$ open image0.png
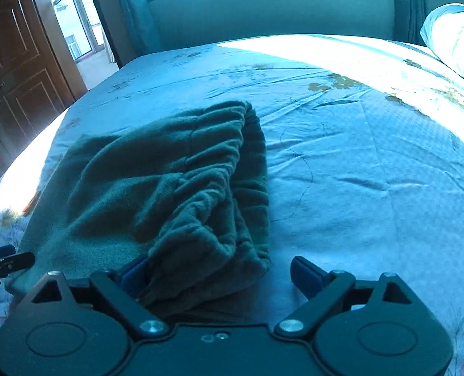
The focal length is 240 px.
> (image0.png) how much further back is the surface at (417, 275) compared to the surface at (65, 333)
8.4cm.
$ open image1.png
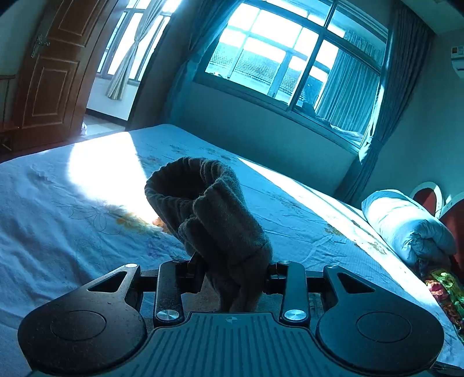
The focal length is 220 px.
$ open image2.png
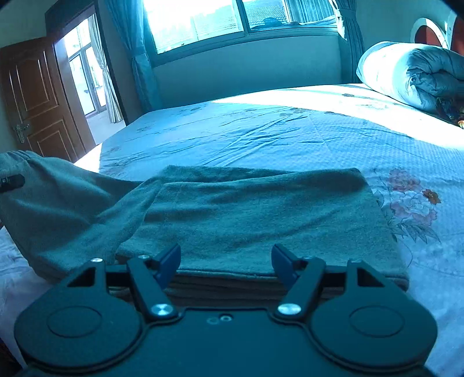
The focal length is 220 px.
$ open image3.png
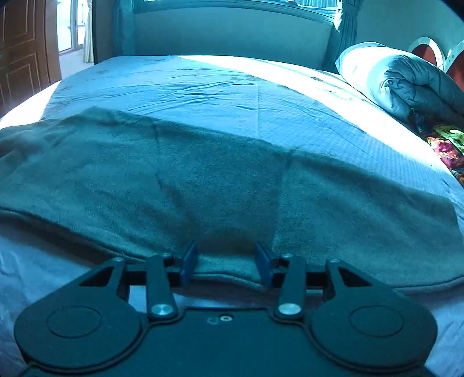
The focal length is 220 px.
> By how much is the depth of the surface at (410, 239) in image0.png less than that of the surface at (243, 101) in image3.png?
25.1cm.
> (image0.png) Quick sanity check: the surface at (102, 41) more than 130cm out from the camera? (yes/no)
Yes.
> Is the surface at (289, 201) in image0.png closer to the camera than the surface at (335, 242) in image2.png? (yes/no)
No.
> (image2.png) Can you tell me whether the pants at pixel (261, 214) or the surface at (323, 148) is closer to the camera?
The pants at pixel (261, 214).
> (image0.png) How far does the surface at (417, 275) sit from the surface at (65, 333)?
20.1cm.
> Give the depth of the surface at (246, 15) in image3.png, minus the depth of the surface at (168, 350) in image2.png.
112.7cm.
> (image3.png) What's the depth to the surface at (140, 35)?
125.7cm.
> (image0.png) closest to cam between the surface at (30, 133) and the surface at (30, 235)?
The surface at (30, 235).
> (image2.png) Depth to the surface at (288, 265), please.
9.9cm.
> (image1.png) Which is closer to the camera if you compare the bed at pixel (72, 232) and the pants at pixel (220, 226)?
The pants.
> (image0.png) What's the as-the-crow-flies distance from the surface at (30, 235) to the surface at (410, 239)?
38.2cm.
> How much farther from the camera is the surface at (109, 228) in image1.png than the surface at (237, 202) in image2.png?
5.9cm.
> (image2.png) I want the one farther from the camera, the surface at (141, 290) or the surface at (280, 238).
The surface at (280, 238).
